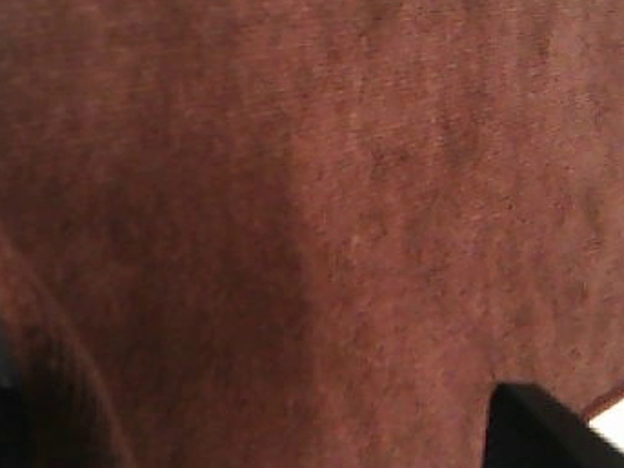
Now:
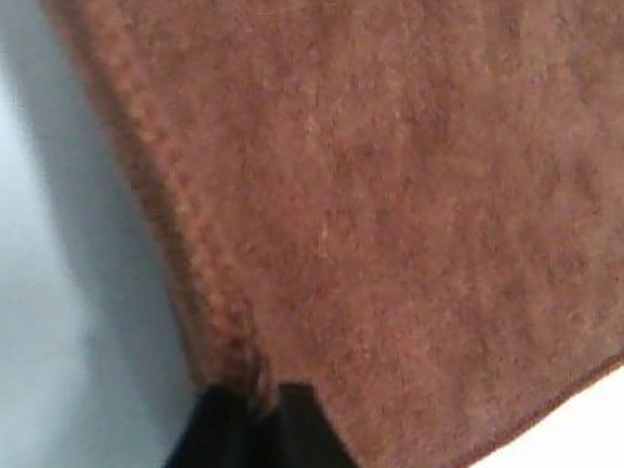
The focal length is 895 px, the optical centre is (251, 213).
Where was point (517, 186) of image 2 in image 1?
[537, 209]
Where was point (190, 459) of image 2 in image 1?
on the gripper
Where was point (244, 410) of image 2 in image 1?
on the gripper
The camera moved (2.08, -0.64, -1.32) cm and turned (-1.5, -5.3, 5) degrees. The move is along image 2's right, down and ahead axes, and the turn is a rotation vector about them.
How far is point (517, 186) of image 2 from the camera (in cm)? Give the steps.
Same point in image 1: (537, 209)
Lens distortion: small
Corrected for the turn = (537, 209) rotated by (1.5, 5.3, -5) degrees = (629, 156)
Shift in x = 629 - 517 = 112 px
Pixels from centre = 629 - 251 = 378 px
Depth = (focal length * move right - pixels from centre * move ahead) / shift = (895 * 2.08 - 378 * (-1.32)) / 112 = (1861.6 - (-498.96)) / 112 = 2360.56 / 112 = 21.1 cm
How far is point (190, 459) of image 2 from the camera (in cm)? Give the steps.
Same point in image 1: it moves with the camera, so can't triangulate
Estimated depth ≈ 9.5 cm
